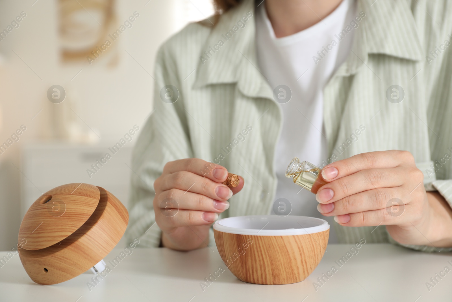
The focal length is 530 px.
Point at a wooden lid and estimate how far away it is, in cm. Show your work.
Location: (57, 214)
Edges: (19, 242), (96, 186)
Size in pixels = √((96 − 19)² + (242 − 186)²) = 95 px
True size ≈ 8.2 cm
Distance = focal length × true size / size in pixels = 530 × 8.2 / 95 = 45.7 cm
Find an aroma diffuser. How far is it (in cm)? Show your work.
Location: (271, 246)
Edges: (217, 246), (325, 246)
Size in pixels = 325 − 217 = 108 px
True size ≈ 9.7 cm
Distance = focal length × true size / size in pixels = 530 × 9.7 / 108 = 47.6 cm
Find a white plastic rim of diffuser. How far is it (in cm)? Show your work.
Location: (271, 225)
Edges: (213, 225), (329, 225)
Size in pixels = 329 − 213 = 116 px
True size ≈ 11.5 cm
Distance = focal length × true size / size in pixels = 530 × 11.5 / 116 = 52.5 cm
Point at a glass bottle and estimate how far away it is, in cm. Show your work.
Location: (305, 175)
Edges: (289, 164), (323, 185)
Size in pixels = √((323 − 289)² + (185 − 164)²) = 40 px
True size ≈ 3.8 cm
Distance = focal length × true size / size in pixels = 530 × 3.8 / 40 = 50.4 cm
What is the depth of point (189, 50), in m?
0.798
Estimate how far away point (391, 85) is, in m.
0.706
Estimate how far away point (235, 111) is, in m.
0.753
